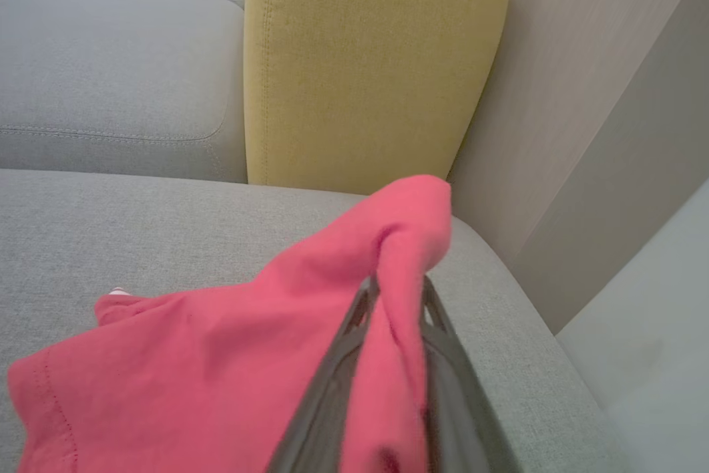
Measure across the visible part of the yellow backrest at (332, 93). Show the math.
Physical size ≈ 31.3 cm
Endpoints: (244, 93), (481, 93)
Apparent size = 481 - 244 = 237 px
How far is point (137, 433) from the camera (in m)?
0.143
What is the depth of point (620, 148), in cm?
35.4
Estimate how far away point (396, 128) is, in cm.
44.1
